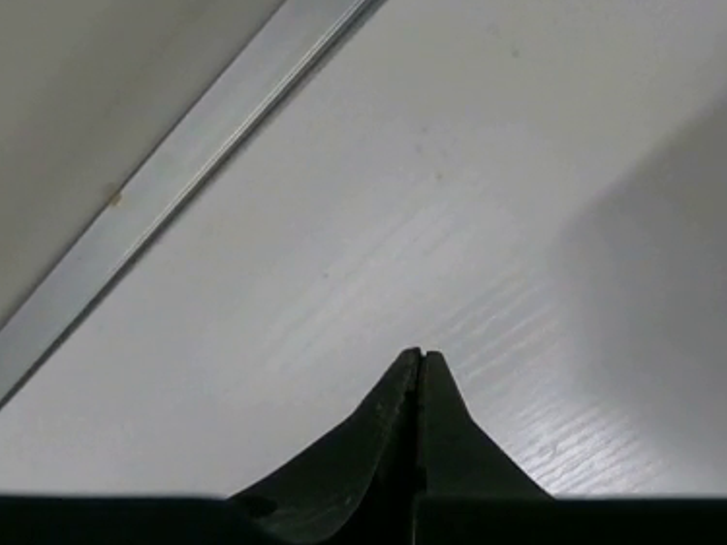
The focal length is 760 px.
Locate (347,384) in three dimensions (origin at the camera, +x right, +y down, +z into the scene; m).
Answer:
(-0.004, 0.034, 0.231)

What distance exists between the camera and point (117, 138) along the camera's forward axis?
0.251m

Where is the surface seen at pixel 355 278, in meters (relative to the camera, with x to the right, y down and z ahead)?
(-0.002, 0.002, 0.226)

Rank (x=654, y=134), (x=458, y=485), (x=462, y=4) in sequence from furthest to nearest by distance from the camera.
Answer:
1. (x=462, y=4)
2. (x=654, y=134)
3. (x=458, y=485)

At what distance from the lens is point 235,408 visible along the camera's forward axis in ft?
0.827

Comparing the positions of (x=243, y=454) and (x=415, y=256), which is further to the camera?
(x=243, y=454)

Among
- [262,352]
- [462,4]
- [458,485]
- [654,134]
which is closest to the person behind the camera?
[458,485]

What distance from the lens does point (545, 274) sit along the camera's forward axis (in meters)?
0.198

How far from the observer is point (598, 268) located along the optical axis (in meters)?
0.191

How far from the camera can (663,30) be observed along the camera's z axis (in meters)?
0.178

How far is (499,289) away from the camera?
205 mm

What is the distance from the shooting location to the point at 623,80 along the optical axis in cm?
18.4

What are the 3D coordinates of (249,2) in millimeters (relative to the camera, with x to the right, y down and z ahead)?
(-33, -79, 228)

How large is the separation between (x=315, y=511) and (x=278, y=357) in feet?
0.557

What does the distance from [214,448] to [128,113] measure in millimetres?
111

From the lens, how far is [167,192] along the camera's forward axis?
0.850 ft

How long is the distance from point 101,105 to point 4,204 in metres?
0.050

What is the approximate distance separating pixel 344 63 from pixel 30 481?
202mm

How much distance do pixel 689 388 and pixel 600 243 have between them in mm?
43

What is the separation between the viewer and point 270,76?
236 millimetres

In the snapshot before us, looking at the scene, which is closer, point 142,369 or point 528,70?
point 528,70

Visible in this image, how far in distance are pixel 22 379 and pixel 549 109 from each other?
0.731 feet
